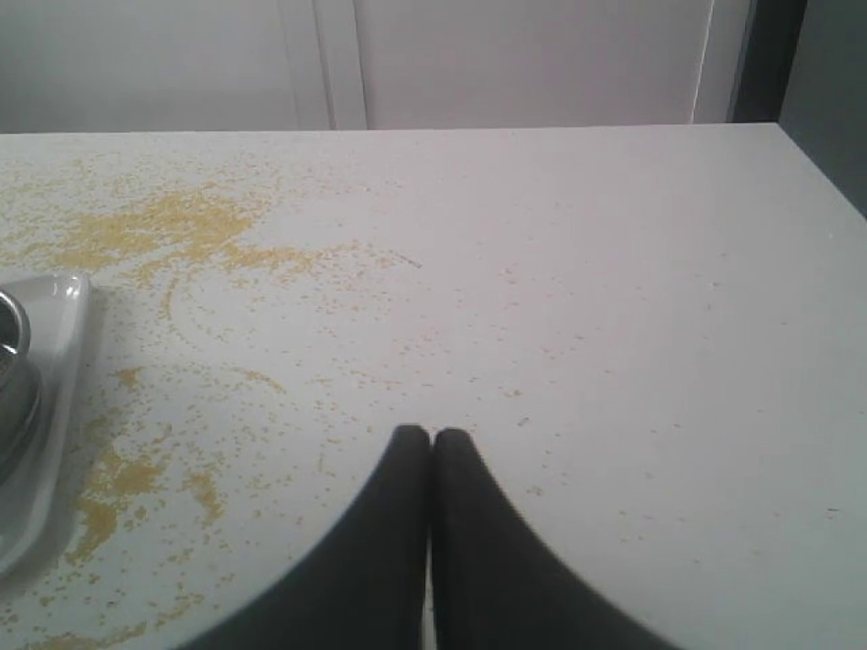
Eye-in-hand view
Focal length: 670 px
(1) Is the tray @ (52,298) less than 95 cm from where the fingers end?
Solution: Yes.
